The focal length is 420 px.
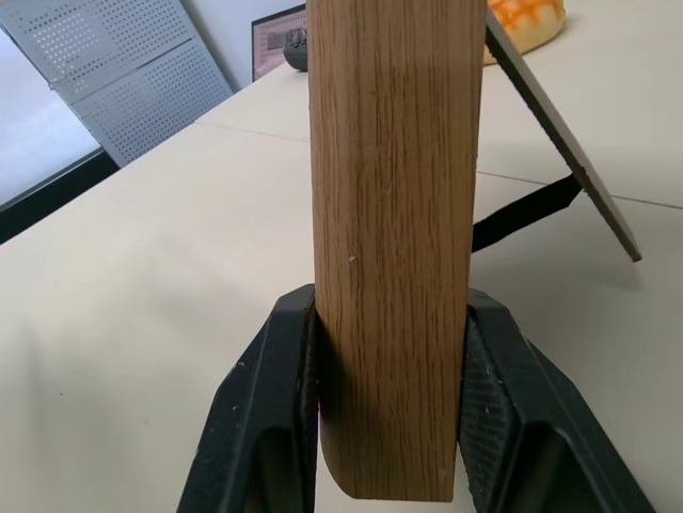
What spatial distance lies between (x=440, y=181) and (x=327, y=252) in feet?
0.073

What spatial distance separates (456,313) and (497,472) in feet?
0.081

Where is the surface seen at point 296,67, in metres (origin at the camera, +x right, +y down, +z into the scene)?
(-0.050, -0.239, 0.533)

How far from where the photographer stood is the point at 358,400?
76 millimetres

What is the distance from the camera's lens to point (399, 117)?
0.224 feet

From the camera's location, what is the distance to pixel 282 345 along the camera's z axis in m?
0.069

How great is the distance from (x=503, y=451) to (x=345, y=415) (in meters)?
0.028

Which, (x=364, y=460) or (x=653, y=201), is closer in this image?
(x=364, y=460)

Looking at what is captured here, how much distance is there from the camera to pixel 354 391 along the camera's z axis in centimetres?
7.6

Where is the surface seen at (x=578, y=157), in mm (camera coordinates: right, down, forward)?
(66, -27, 114)

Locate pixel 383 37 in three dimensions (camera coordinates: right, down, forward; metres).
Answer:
(0.008, -0.035, 0.067)

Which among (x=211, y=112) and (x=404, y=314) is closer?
(x=404, y=314)

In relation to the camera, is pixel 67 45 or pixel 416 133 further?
pixel 67 45

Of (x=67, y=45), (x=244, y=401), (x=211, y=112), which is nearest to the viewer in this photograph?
(x=244, y=401)

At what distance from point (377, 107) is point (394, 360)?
0.043m

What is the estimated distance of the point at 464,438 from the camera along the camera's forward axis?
3.07 inches

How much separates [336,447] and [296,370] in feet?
0.083

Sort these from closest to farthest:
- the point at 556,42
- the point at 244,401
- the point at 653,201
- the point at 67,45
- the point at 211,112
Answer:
1. the point at 244,401
2. the point at 653,201
3. the point at 556,42
4. the point at 211,112
5. the point at 67,45

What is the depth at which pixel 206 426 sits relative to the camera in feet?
0.198

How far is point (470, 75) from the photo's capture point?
0.220 ft

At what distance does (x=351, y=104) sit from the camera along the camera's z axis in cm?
6.9

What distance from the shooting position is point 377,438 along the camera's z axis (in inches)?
3.07
